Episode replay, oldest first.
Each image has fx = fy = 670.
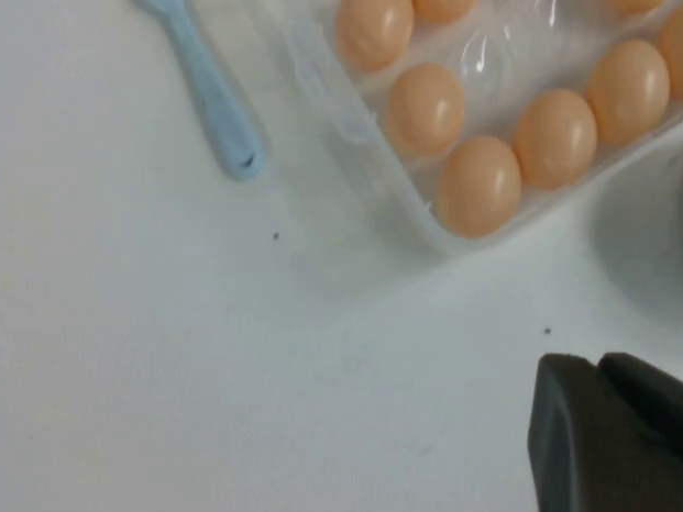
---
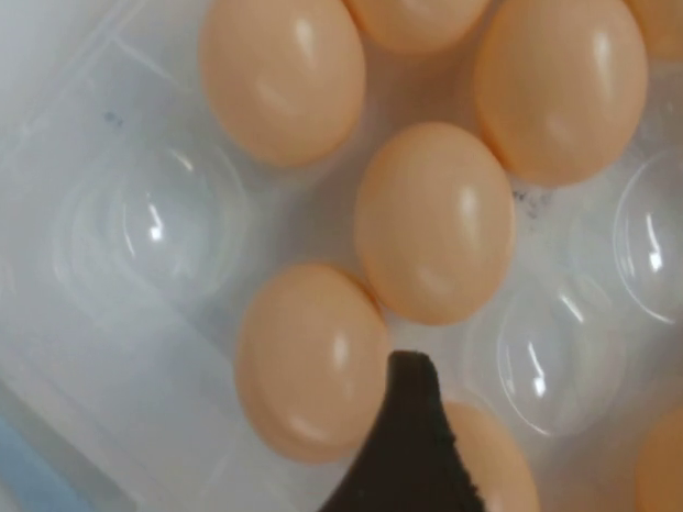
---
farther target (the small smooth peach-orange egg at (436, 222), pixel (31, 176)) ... pixel (31, 176)
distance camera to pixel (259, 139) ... 16.7 cm
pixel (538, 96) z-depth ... 15.8 cm
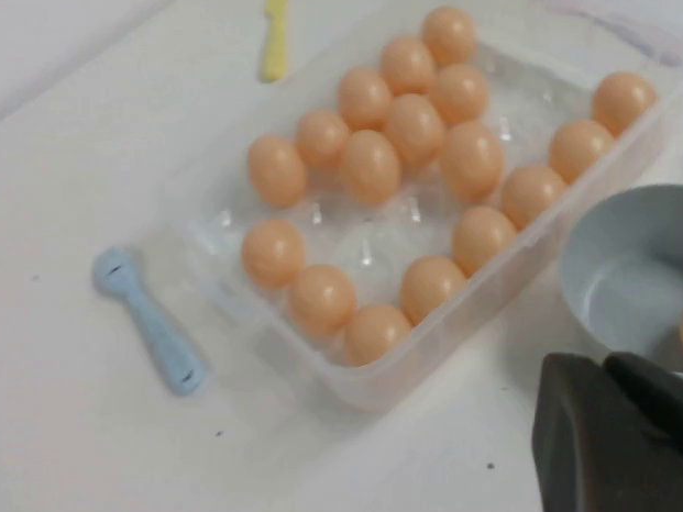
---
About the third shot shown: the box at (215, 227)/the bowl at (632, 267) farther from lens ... the box
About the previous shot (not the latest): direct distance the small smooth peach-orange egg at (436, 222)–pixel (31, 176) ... 14.9 cm
